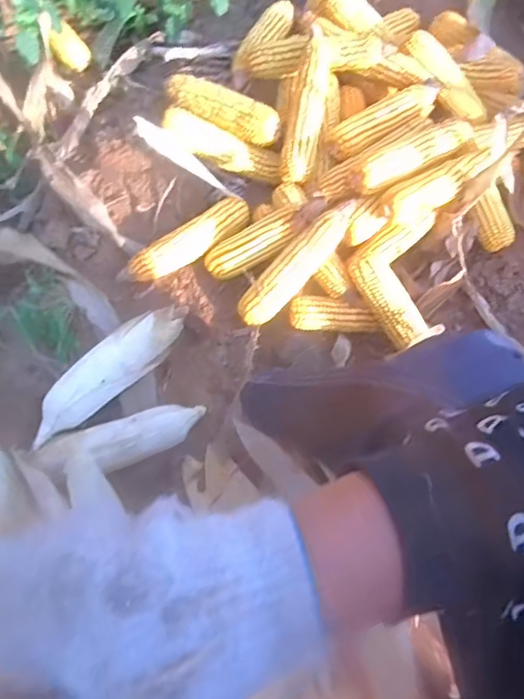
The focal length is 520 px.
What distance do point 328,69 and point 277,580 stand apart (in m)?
0.820

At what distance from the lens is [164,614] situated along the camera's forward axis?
0.582 feet

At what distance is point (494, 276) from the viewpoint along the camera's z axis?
0.844 meters

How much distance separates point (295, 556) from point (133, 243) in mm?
662

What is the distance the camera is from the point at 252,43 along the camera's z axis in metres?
0.848

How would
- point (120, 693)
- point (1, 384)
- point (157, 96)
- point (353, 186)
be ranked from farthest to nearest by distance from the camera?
point (157, 96) → point (353, 186) → point (1, 384) → point (120, 693)

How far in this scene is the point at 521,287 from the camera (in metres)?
0.829

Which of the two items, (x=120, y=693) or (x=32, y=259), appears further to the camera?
(x=32, y=259)

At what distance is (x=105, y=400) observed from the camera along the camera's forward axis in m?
0.705

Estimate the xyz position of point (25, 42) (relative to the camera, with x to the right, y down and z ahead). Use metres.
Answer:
(-0.321, -0.417, 0.703)

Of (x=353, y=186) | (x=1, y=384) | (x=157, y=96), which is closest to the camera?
(x=1, y=384)

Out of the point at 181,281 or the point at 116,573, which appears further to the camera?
the point at 181,281

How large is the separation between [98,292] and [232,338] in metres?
0.209

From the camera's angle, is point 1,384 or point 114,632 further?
point 1,384

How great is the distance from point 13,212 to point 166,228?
8.85 inches

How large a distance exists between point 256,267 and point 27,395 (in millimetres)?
363

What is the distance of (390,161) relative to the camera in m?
0.724

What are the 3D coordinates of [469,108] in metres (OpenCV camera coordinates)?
(0.352, -0.409, 0.878)

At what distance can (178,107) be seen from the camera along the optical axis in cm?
82.7

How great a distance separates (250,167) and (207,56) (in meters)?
0.221

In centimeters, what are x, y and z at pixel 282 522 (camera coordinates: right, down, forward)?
(0.8, 6.9, 20.6)

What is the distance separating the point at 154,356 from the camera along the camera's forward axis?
724 millimetres

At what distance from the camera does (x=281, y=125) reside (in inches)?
32.43
